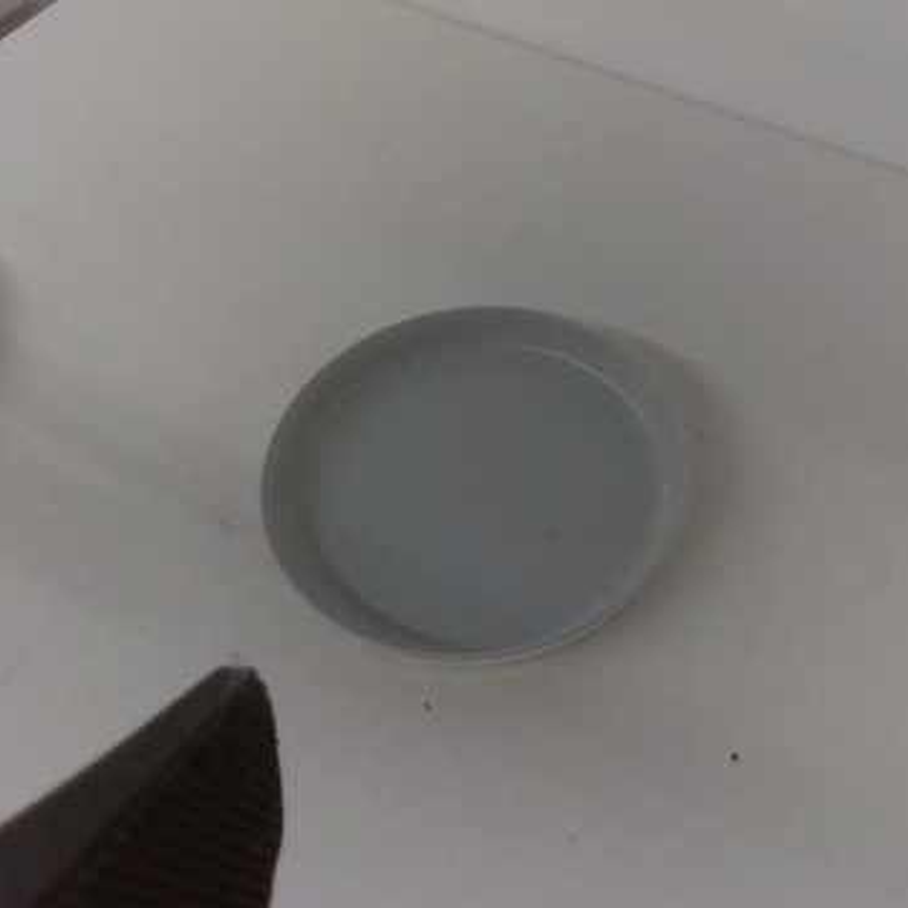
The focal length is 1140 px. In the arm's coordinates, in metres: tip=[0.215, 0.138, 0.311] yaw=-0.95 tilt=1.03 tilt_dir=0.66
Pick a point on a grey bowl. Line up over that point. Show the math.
Grey bowl: at (475, 483)
Going straight down, the gripper lands: below the picture
Gap right in the picture ~ -0.068 m
Gap up in the picture ~ 0.258 m
Picture right, in the arm's axes = (cos(yaw), sin(yaw)) = (cos(-0.95), sin(-0.95)) = (0.582, -0.813)
Picture up, in the arm's axes = (-sin(yaw), cos(yaw)) = (0.813, 0.582)
Move = gap right * picture right + gap up * picture up = -0.068 * (0.582, -0.813) + 0.258 * (0.813, 0.582) = (0.170, 0.205) m
Goal = tip + move = (0.215, 0.138) + (0.170, 0.205) = (0.385, 0.343) m
Distance to move = sqrt(0.170**2 + 0.205**2) = 0.266 m
Lined up before the move (within 0.02 m)? 0.266 >= 0.02, so no
